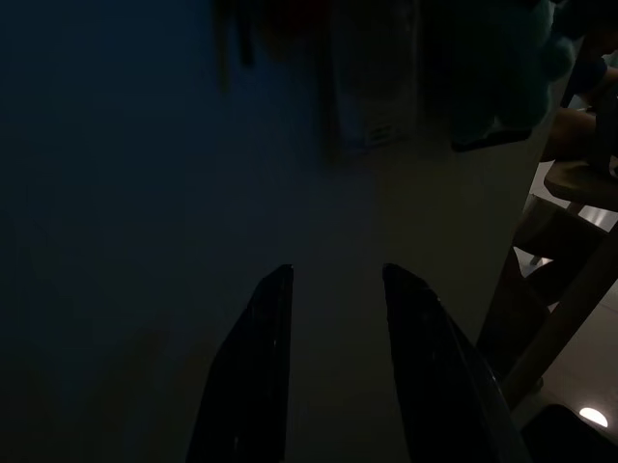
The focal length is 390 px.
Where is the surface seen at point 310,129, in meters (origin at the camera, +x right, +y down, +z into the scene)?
(0.001, -0.061, 0.229)

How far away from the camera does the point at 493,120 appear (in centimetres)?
24.7

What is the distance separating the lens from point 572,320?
0.750m

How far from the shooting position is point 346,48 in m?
0.202

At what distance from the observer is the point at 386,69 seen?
0.711 ft

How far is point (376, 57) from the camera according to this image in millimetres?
211

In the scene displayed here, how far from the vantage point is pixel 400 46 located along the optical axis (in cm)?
21.4

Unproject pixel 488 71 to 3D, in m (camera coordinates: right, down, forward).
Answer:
(0.105, -0.095, 0.227)

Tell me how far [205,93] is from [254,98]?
0.027m

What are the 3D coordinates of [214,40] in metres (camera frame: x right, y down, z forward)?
(-0.043, -0.088, 0.175)

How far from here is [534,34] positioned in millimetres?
214

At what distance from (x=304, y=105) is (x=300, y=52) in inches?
1.11

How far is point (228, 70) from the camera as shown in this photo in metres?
0.186

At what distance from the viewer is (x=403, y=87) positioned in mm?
227
